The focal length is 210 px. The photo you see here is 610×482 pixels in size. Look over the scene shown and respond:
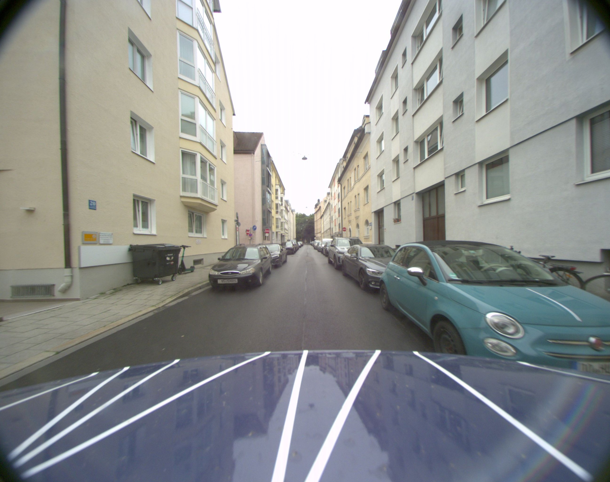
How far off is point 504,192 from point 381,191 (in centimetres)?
998

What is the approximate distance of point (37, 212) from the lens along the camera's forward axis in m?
5.36

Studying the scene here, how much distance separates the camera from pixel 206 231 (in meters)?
12.5

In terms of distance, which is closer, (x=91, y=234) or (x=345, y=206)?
(x=91, y=234)

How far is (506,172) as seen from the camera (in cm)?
637

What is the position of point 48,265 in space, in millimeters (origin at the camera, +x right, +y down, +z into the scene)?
(-6454, 551, 5364)

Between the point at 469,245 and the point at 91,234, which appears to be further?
the point at 469,245

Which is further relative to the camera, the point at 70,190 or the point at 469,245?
the point at 469,245

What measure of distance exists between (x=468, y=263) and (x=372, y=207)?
647 inches

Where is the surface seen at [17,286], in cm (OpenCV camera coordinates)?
(-717, 107, 532)

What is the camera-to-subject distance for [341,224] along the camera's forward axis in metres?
37.1

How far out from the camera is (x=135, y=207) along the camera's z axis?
7.63m

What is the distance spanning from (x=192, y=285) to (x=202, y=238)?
5.24 meters

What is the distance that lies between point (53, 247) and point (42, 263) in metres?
0.48

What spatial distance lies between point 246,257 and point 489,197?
9.49 meters

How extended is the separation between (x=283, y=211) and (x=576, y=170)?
43.8 meters

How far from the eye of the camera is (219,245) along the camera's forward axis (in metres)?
14.3

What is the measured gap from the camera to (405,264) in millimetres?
3846

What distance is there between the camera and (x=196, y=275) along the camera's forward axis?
32.7 feet

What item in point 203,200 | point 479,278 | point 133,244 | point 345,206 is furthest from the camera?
point 345,206

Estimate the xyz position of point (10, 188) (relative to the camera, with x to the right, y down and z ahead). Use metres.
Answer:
(-7.30, -1.35, 5.28)

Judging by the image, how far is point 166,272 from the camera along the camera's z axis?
24.0ft

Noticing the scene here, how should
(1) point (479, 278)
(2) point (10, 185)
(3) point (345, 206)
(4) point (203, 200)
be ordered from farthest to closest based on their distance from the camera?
(3) point (345, 206) > (4) point (203, 200) > (2) point (10, 185) > (1) point (479, 278)
